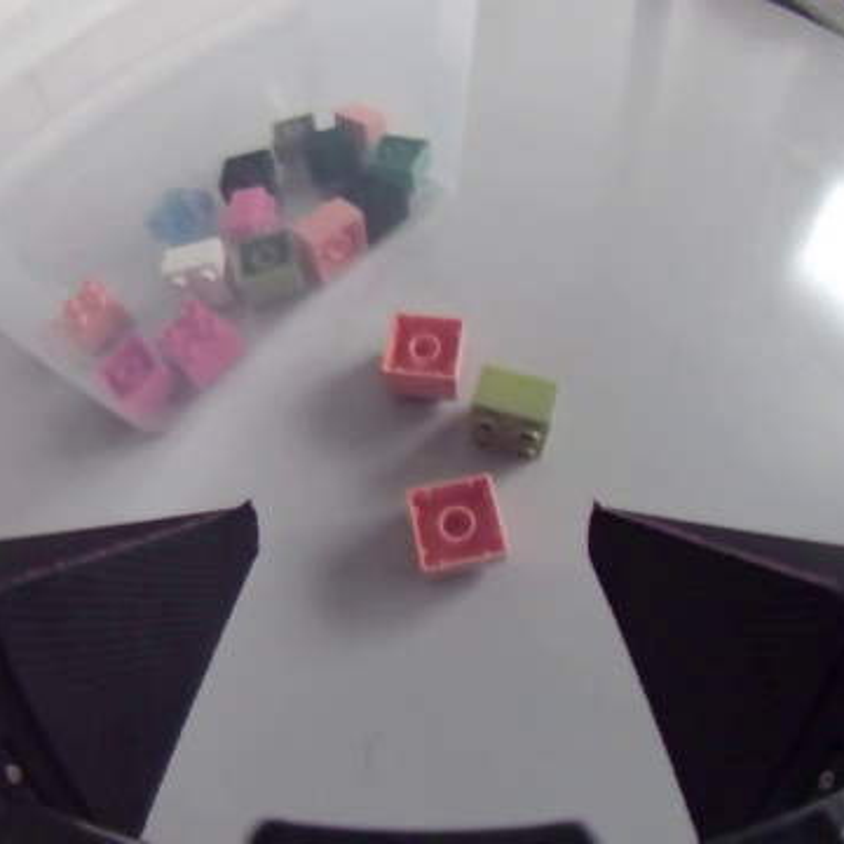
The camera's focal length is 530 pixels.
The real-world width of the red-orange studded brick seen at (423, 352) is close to 1.3 inches.
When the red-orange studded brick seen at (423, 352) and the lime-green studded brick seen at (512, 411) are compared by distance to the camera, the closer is the lime-green studded brick.
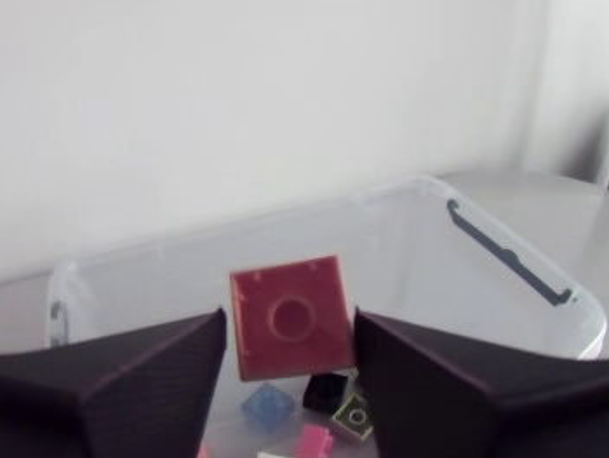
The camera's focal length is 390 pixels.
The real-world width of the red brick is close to 1.2 inches.
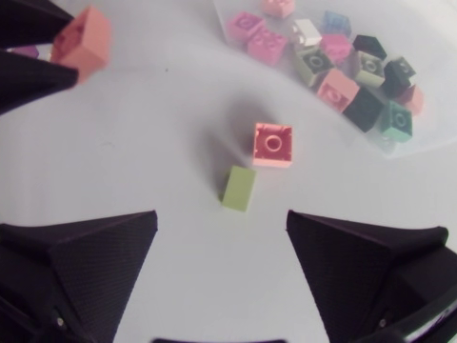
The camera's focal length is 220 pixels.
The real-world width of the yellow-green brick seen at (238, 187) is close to 0.7 inches.
